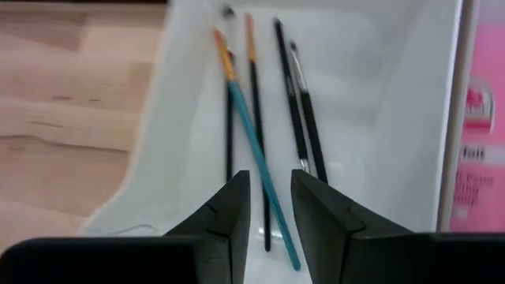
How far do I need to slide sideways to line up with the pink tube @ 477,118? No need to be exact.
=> 0.10 m to the right.
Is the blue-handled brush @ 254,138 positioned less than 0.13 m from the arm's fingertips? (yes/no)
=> Yes.
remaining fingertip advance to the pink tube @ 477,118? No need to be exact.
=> 0.02 m.
